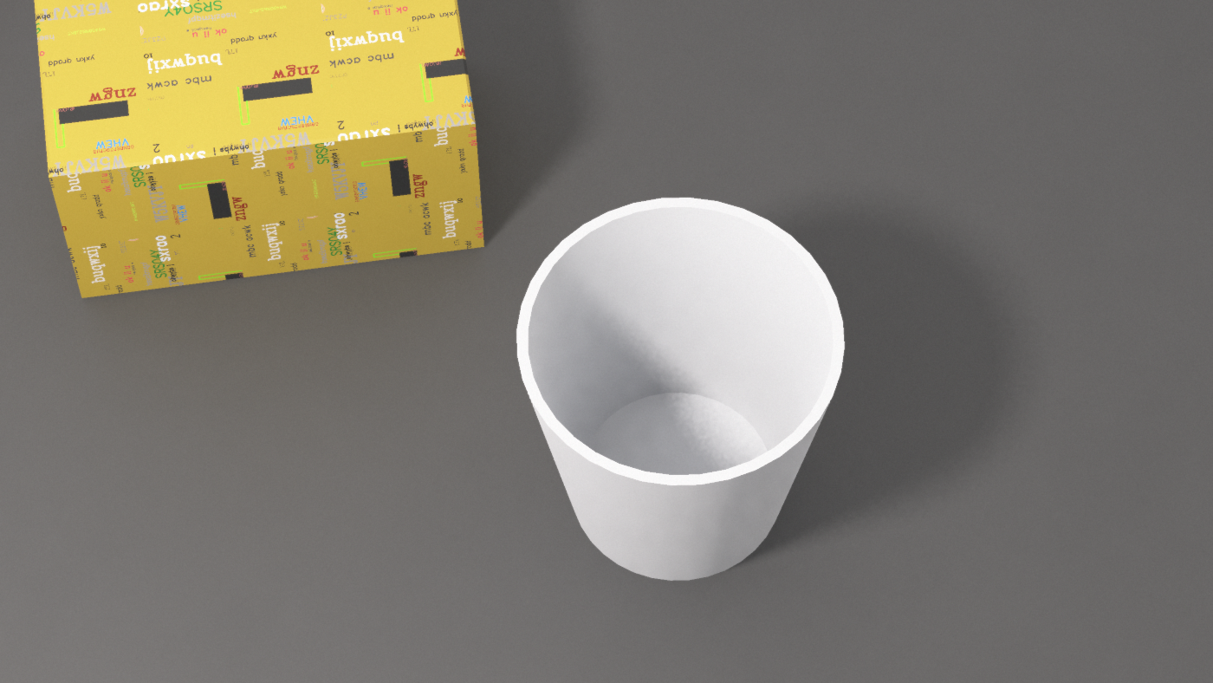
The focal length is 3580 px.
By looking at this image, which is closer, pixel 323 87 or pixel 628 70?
pixel 323 87

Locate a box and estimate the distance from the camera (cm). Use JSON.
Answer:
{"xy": [255, 136], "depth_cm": 102.0}

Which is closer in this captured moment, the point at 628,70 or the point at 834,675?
the point at 834,675

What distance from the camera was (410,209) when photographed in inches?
41.69

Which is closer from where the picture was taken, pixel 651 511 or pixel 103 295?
pixel 651 511

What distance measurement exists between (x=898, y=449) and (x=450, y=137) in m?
0.16

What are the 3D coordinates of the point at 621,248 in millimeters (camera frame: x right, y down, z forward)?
(4, -26, 998)

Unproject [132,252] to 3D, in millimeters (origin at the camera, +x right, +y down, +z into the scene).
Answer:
(-140, -26, 1058)

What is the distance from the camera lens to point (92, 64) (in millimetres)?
1032

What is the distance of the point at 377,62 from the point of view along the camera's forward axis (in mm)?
1032

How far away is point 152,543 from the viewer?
40.89 inches

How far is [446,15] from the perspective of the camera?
3.411 feet

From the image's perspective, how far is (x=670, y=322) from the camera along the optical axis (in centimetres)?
103.0

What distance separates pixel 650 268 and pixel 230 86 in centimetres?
13.3

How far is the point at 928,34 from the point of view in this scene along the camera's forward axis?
1.12 meters

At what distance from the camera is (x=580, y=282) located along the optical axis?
3.271 ft

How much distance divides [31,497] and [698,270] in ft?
0.68

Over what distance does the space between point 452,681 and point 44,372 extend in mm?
159
